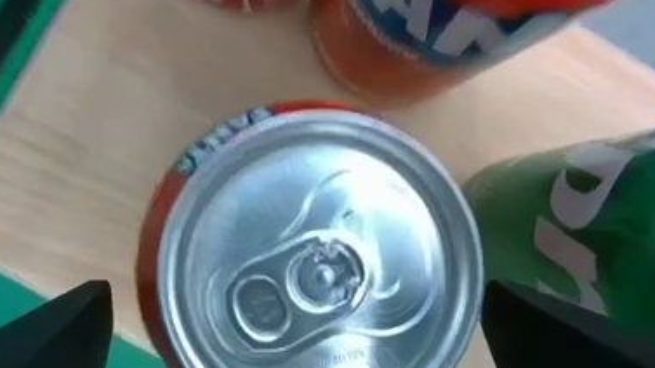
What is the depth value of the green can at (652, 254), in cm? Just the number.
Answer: 11.8
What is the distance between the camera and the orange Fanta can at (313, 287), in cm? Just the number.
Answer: 9.7
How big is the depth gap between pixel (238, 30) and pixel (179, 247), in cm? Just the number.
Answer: 12.2
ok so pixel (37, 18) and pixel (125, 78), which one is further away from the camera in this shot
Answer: pixel (125, 78)
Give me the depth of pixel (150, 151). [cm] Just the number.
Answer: 20.5
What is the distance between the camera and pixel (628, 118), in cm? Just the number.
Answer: 24.3
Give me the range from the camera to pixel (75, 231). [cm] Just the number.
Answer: 19.8
